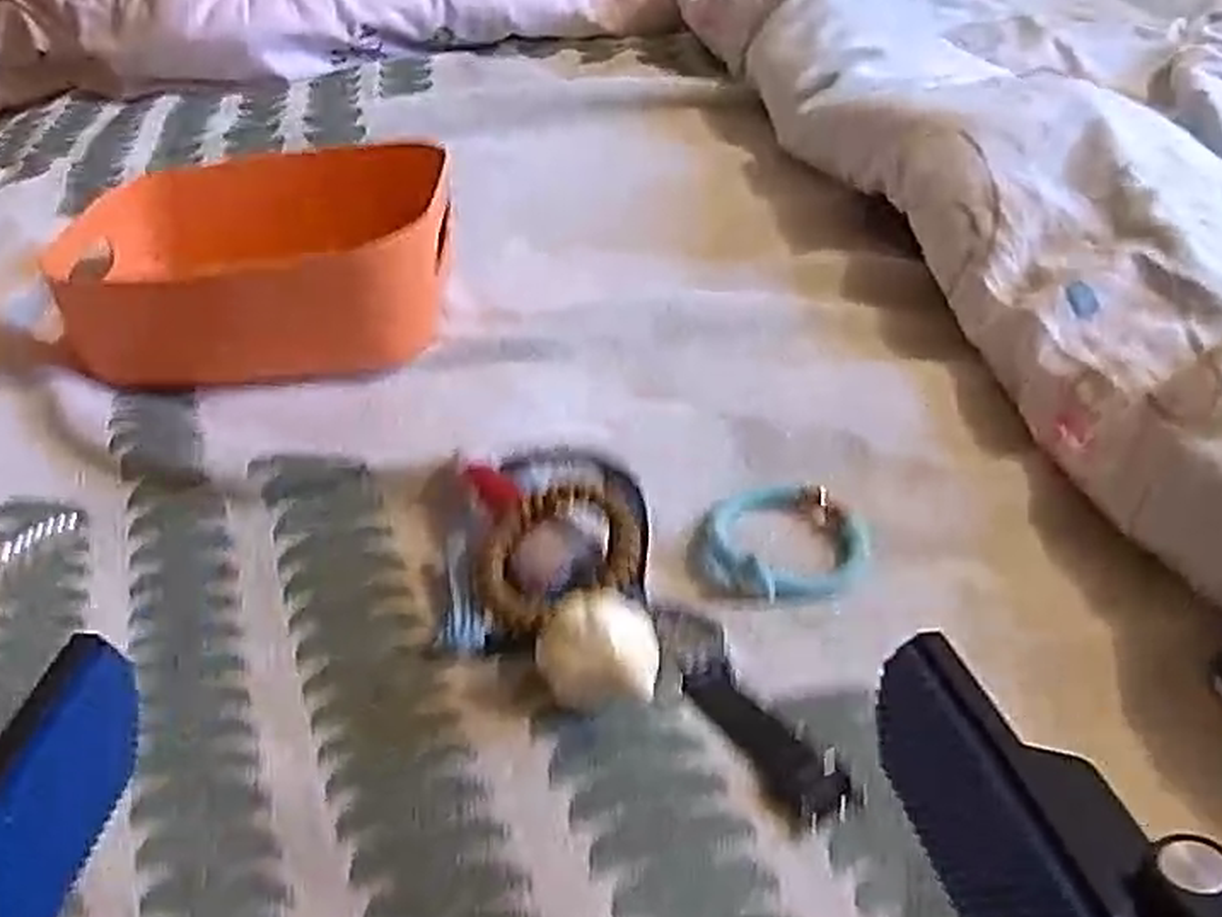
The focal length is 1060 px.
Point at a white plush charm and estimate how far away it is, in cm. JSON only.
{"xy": [601, 653], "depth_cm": 28.9}
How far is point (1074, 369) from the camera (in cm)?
39.8
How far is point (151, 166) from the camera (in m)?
0.755
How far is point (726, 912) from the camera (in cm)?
24.3
